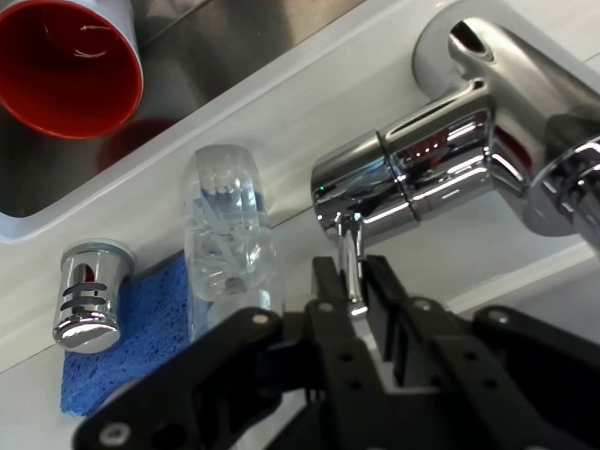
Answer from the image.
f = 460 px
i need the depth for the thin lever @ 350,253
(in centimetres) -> 17.4 cm
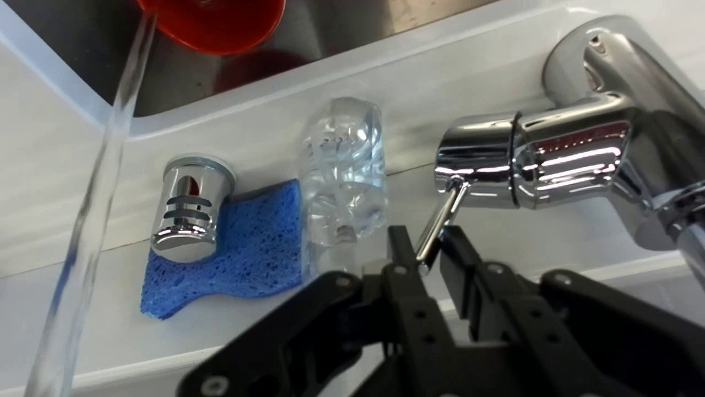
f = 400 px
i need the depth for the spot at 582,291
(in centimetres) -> 11.4 cm
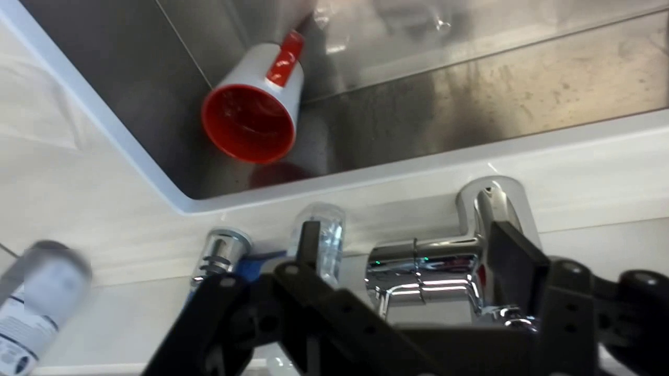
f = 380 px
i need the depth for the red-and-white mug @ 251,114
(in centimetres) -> 40.5 cm
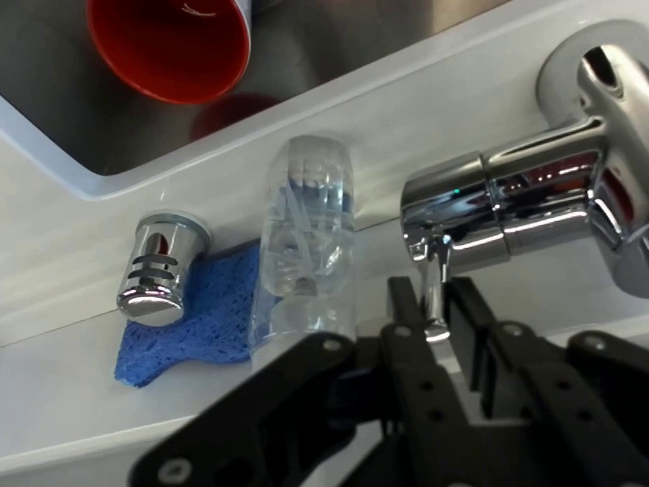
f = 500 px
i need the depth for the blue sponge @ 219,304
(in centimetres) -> 29.1 cm
